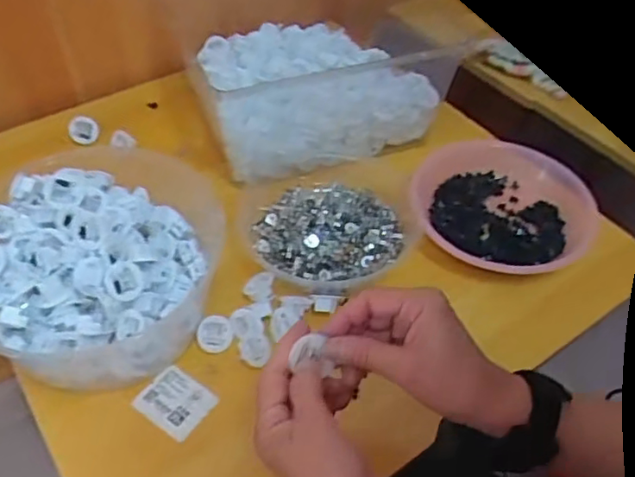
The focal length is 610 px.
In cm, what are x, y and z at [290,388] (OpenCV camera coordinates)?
(-1.8, 10.0, 41.0)

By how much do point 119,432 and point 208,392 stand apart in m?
0.079

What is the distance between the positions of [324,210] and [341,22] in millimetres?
506

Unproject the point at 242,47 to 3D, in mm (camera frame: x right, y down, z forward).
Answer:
(-100, -255, 823)

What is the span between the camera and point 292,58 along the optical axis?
79.3cm

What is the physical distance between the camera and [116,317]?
0.527m

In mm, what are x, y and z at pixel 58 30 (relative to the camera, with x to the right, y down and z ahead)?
(-338, -270, 800)

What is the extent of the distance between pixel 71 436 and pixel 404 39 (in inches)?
25.47

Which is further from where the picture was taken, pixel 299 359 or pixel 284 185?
pixel 284 185

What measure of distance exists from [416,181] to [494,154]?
4.14 inches

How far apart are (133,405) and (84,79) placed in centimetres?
70.5

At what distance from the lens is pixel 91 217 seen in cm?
53.5

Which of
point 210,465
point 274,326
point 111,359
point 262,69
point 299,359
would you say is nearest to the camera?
point 299,359

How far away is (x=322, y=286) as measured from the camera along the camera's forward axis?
586 millimetres

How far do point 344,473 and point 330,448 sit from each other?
0.70 inches

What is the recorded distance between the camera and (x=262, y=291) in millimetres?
600

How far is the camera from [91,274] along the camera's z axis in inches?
20.58

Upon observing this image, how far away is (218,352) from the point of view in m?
0.557

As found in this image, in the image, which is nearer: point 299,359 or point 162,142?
point 299,359

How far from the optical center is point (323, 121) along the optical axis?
700 millimetres

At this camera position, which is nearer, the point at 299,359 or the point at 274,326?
the point at 299,359

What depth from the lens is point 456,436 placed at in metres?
0.437

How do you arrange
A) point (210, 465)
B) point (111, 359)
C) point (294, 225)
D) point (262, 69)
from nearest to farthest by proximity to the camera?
point (210, 465), point (111, 359), point (294, 225), point (262, 69)
